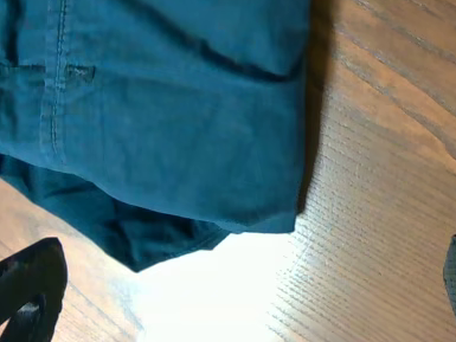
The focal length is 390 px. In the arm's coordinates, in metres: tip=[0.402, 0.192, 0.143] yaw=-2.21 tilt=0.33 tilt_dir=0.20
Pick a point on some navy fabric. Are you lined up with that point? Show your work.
Navy fabric: at (115, 76)
Spot straight below the gripper: (314, 133)
Offset right in the image: about -0.114 m
Offset up in the image: about 0.036 m
Image right, in the arm's axes = (cos(yaw), sin(yaw)) = (cos(-2.21), sin(-2.21)) = (-0.597, -0.803)
Image up, in the arm's axes = (-sin(yaw), cos(yaw)) = (0.803, -0.597)
Move = offset right * image right + offset up * image up = -0.114 * (-0.597, -0.803) + 0.036 * (0.803, -0.597) = (0.097, 0.070) m
New position = tip + move = (0.402, 0.192) + (0.097, 0.070) = (0.499, 0.262) m
Distance to move = sqrt(0.097^2 + 0.070^2) = 0.120 m
Lined up (within 0.02 m)? 0.120 >= 0.02, so no
